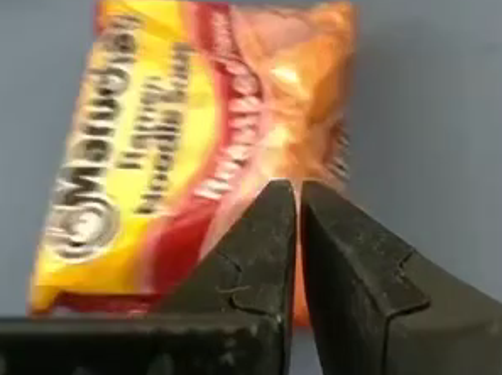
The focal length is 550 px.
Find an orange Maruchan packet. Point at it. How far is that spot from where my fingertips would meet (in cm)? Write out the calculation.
Where the fingertips would meet: pixel (297, 204), depth ~ 11.0 cm
Orange Maruchan packet: pixel (210, 114), depth ~ 18.4 cm
Forward = object depth - fingertip depth = 18.4 - 11.0 = 7.4 cm
Right of the fingertips ~ -2.2 cm
Down from the fingertips ~ -1.7 cm
Total distance = sqrt(forward**2 + right**2 + down**2) = sqrt(7.4**2 + (-2.2)**2 + (-1.7)**2) = 7.9 cm
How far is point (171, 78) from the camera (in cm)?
19.5
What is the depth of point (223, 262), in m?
0.07
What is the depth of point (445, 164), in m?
0.21
